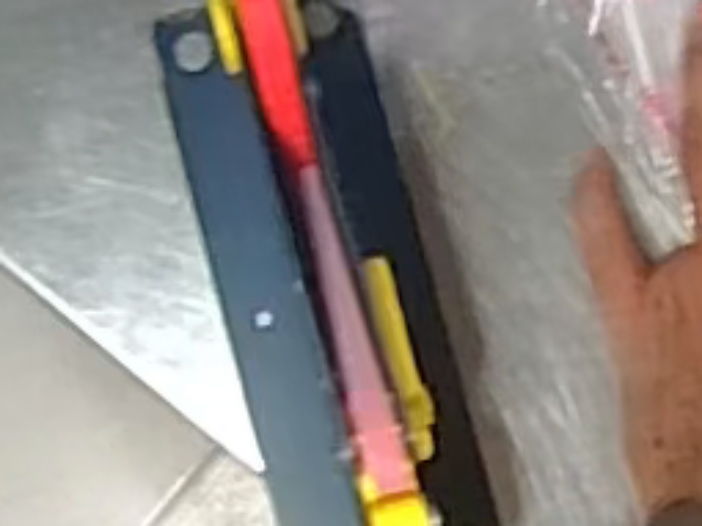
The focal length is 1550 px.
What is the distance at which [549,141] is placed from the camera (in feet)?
1.752

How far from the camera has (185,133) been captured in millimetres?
527

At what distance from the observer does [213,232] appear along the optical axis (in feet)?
1.717

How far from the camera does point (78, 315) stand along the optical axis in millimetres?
523

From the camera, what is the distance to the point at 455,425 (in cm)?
51.9

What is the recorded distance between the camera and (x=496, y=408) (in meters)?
0.520

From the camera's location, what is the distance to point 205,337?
51.6 centimetres

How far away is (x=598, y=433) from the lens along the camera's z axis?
519 mm

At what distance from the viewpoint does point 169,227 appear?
0.519 metres
